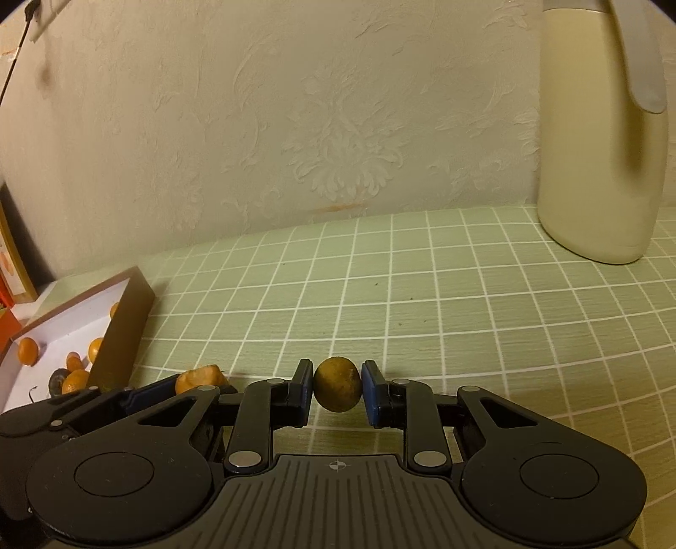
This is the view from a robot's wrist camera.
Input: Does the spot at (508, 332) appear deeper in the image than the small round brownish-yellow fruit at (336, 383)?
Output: Yep.
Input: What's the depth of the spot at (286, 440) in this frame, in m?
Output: 0.172 meters.
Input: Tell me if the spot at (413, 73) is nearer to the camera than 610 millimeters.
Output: Yep.
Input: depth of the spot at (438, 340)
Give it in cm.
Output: 20.4 centimeters.
